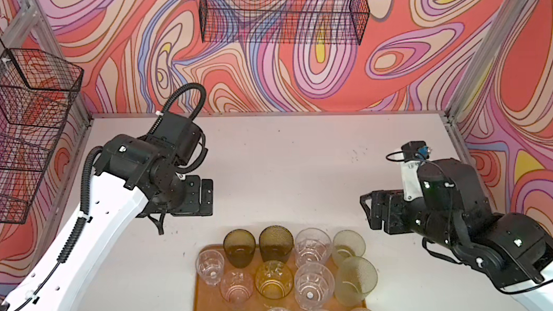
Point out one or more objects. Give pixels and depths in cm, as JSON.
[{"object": "yellow glass", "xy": [274, 280], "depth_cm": 87.9}, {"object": "tall pale green glass", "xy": [355, 278], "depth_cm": 87.6}, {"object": "clear glass", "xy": [311, 242], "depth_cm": 90.5}, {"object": "dark olive glass", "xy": [275, 242], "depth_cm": 90.7}, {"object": "brown glass back", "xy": [240, 246], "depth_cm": 90.3}]
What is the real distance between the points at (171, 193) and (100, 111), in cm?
80.4
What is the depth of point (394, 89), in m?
1.20
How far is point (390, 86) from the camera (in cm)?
119.7
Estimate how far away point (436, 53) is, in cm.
111.2
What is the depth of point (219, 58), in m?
1.11
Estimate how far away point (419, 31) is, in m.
1.05
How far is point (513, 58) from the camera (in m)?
1.01
